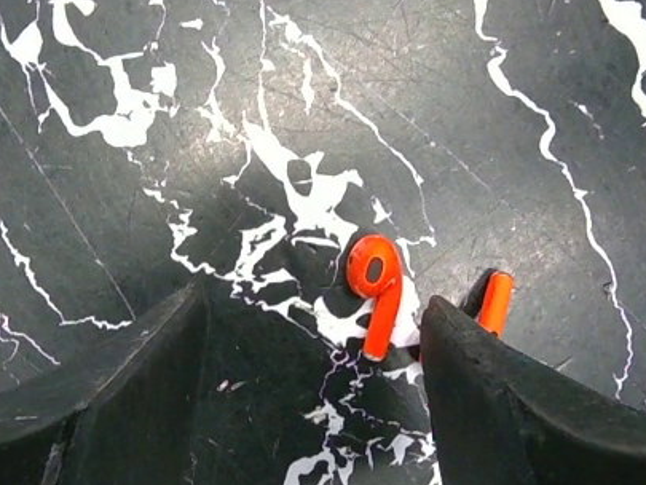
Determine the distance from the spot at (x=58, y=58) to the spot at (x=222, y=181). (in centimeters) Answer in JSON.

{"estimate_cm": 5.0}

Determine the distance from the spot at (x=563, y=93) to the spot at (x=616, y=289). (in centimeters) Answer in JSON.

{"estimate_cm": 5.6}

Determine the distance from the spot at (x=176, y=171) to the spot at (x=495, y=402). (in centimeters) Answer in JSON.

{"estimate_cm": 10.2}

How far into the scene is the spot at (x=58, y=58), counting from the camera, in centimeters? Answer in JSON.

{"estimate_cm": 15.2}

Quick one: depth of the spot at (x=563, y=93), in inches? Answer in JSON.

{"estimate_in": 6.5}

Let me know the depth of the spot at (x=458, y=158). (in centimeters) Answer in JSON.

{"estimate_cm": 16.4}

